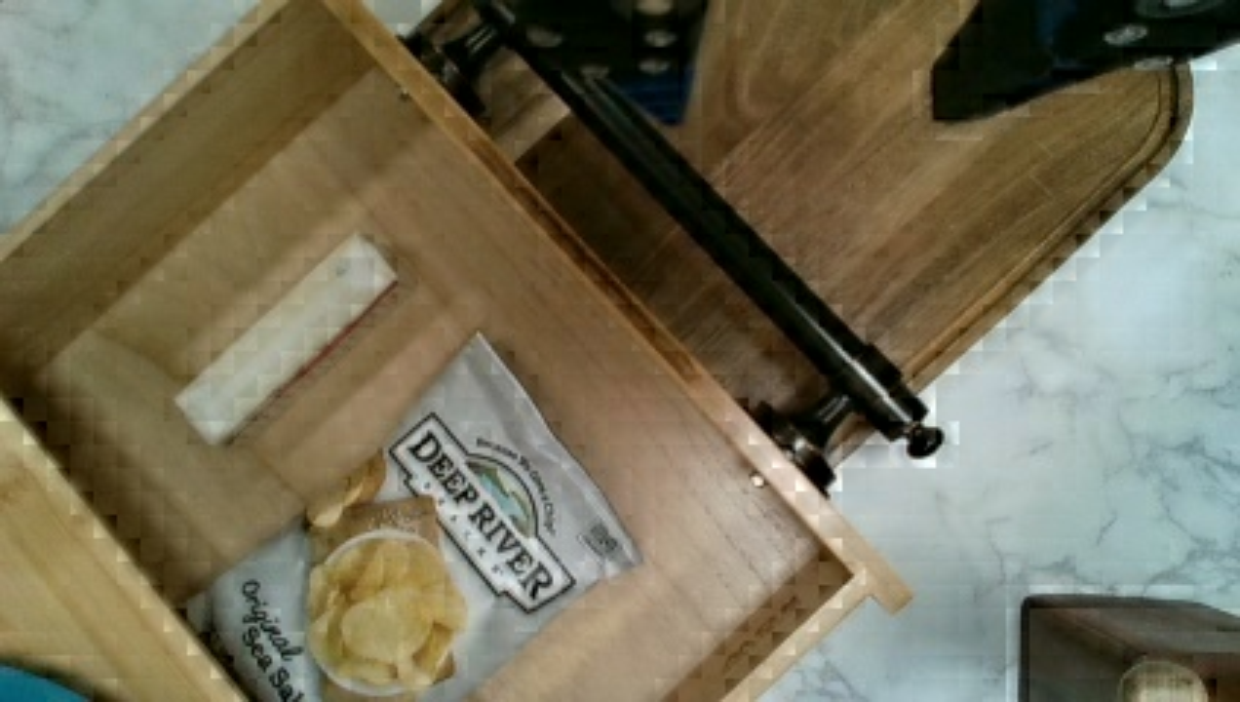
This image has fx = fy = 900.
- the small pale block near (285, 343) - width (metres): 0.031
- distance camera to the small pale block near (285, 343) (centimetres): 41.6
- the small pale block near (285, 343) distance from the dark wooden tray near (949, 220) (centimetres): 32.2
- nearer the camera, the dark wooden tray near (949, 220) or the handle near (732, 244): handle
